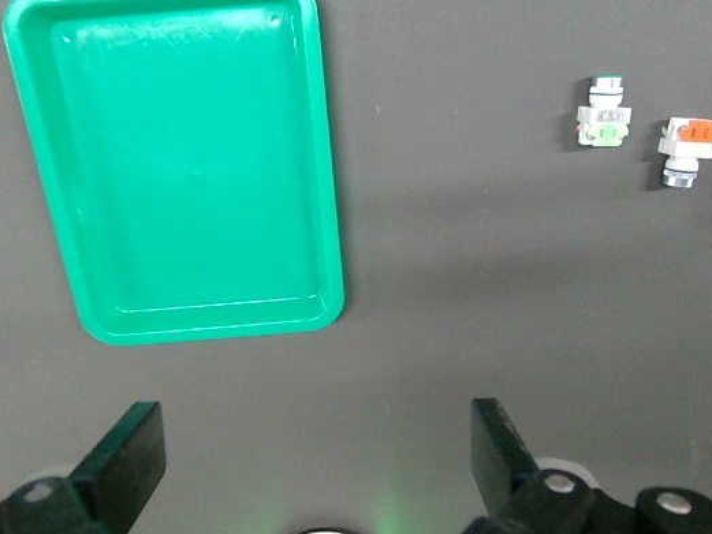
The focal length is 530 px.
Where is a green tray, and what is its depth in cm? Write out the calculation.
Pixel: (178, 155)
Opposite edges: (40, 172), (331, 145)
Size in the image = √((331 − 40)² + (172 − 145)²) = 292 px
True size ≈ 26.5 cm
Distance = focal length × true size ÷ size in the image = 530 × 26.5 ÷ 292 = 48.1 cm
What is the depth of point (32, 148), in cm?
49.9
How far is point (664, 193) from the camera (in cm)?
52.5
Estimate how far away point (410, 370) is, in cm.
58.2
